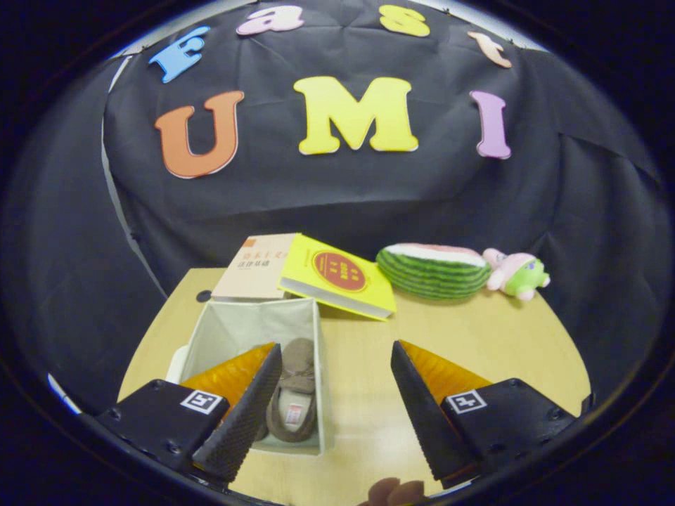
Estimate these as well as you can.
Query: Which would the camera see as farther away: the beige book near (x=252, y=270) or the storage box near (x=245, y=330)?
Result: The beige book
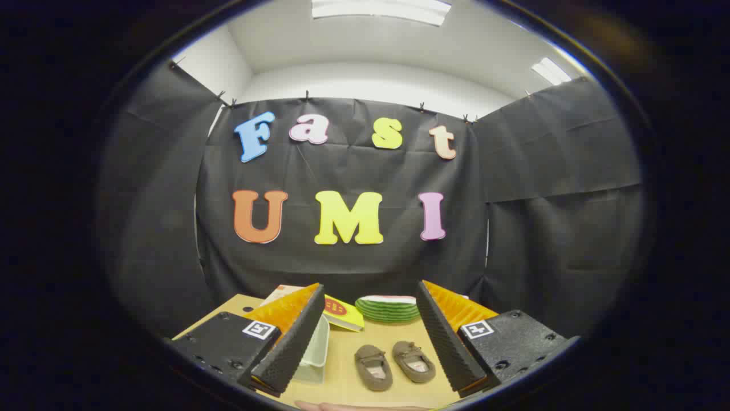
Query: Which would the camera see as farther away: the yellow book near (x=344, y=312) or pixel (x=225, y=144)?
Result: Pixel (x=225, y=144)
